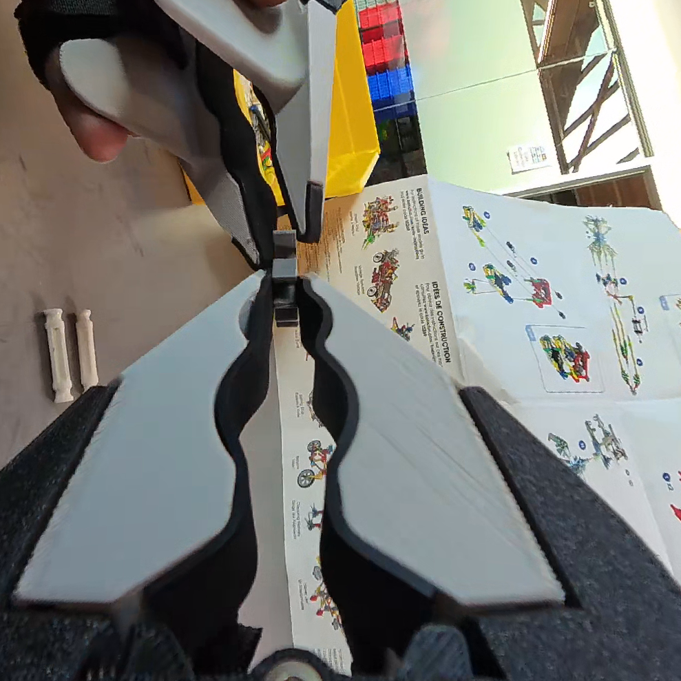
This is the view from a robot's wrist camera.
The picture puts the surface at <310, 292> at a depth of 12.5 centimeters.
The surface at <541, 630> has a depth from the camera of 6.4 centimeters.
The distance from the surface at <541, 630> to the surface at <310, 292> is 8.0 centimeters.
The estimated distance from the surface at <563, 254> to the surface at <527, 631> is 48.6 centimeters.
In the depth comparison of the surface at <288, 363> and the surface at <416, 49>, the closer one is the surface at <288, 363>.
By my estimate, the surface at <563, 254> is 50.6 centimeters from the camera.
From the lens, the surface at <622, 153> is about 416.3 centimeters away.
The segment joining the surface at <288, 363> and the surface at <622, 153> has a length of 444.1 centimeters.
